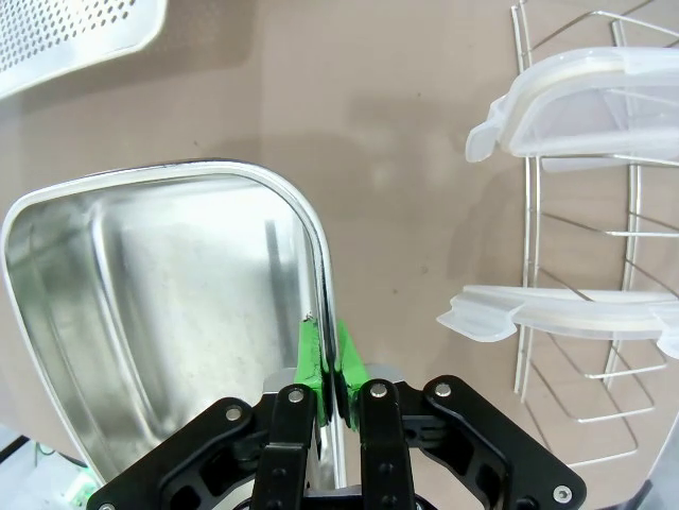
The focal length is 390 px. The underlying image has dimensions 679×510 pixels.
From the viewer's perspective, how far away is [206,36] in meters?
0.265

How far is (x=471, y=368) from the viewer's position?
272mm

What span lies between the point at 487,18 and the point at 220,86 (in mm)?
207

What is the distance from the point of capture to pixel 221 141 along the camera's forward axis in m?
0.277

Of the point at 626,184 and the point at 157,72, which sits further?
the point at 157,72

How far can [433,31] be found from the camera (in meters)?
0.234

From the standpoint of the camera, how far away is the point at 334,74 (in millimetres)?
253

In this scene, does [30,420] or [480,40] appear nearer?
[480,40]

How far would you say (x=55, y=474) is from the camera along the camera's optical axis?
16.34 inches

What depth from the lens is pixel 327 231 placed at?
274 mm

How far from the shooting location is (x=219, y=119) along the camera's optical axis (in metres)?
0.274

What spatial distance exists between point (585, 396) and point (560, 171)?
0.181 m

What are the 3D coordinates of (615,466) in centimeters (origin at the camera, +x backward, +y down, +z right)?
(-26.2, 19.5, 25.7)

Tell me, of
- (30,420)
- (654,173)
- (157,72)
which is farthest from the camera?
(30,420)

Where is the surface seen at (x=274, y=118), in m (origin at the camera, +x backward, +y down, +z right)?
(-0.267, -0.104, -0.051)

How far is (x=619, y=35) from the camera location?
0.665 feet

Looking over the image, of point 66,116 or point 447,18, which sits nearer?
point 447,18

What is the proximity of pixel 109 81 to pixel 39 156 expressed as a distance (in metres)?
0.134

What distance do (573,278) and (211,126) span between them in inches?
11.65

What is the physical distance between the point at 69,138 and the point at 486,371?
0.443 meters

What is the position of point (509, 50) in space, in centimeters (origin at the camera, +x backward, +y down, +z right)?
(-22.6, -14.7, 11.6)

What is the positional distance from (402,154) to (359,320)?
0.123 meters

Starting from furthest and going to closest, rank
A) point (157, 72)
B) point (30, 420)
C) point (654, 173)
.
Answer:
point (30, 420)
point (157, 72)
point (654, 173)
